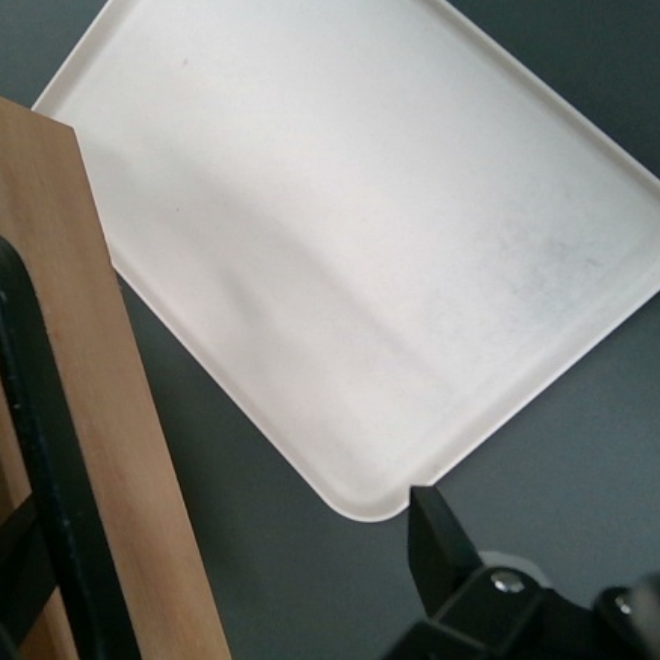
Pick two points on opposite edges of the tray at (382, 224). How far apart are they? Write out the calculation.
Physical size ~ 27.4 cm
Edge pixels: (170, 328), (490, 38)
Size in pixels = sqrt((490 - 170)**2 + (328 - 38)**2) = 432 px
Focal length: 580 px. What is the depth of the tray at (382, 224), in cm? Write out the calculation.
Depth = focal length * physical size / size in pixels = 580 * 27.4 / 432 = 36.8 cm
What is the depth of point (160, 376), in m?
0.423
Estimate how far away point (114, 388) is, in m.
0.212
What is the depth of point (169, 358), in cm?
41.9
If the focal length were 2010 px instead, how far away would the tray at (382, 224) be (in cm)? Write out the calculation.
Depth = focal length * physical size / size in pixels = 2010 * 27.4 / 432 = 127.5 cm
